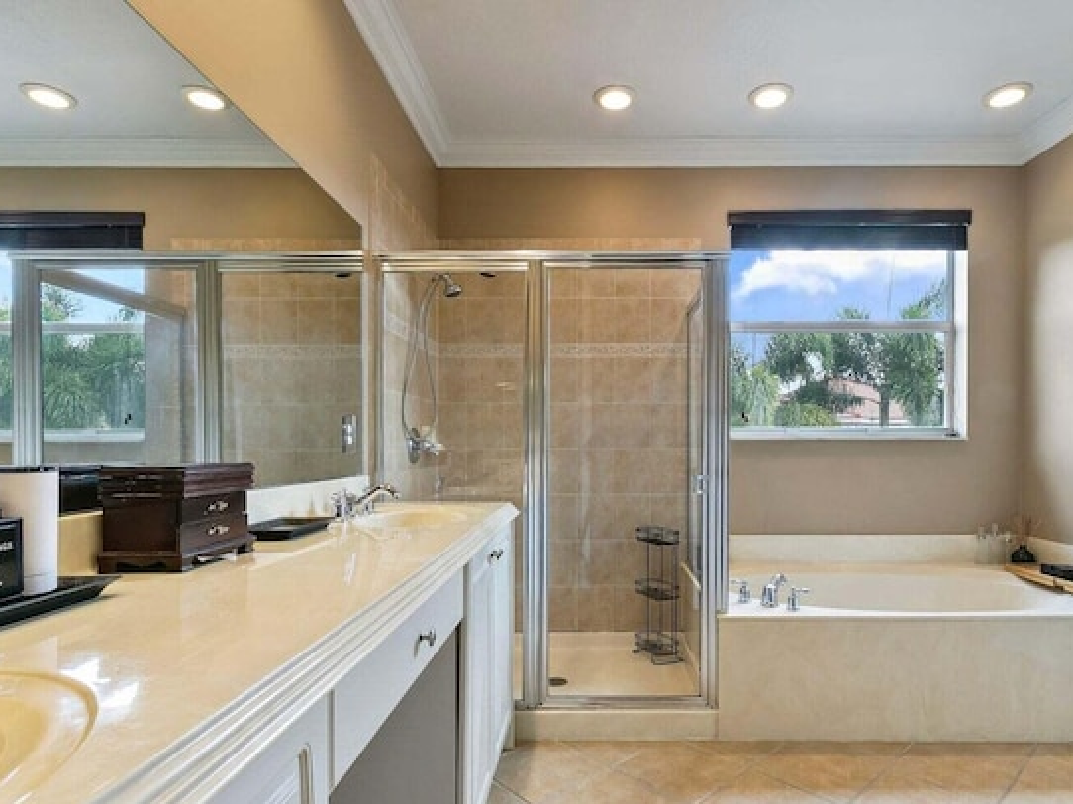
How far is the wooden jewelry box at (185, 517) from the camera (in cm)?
110.0
